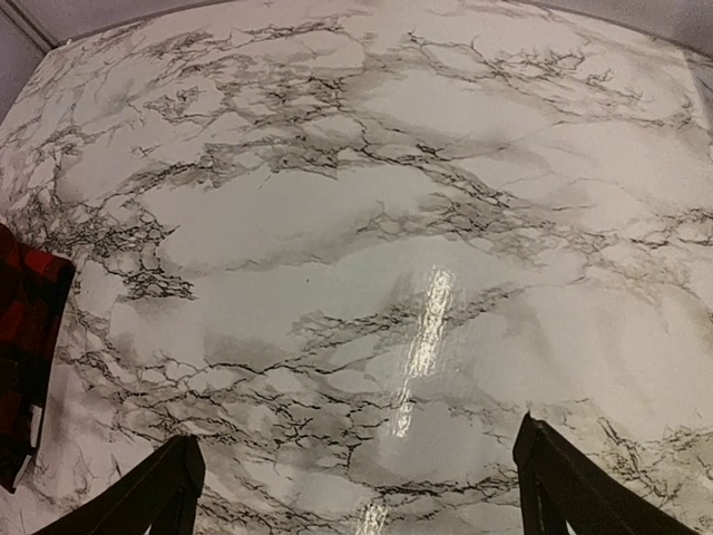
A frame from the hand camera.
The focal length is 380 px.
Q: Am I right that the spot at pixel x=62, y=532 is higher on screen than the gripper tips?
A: no
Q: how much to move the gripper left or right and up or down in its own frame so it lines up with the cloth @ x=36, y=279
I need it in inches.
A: 10.7in to the left; 1.4in down
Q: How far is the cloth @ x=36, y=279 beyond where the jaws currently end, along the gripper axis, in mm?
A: 167mm
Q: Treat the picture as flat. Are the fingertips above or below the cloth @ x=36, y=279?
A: below
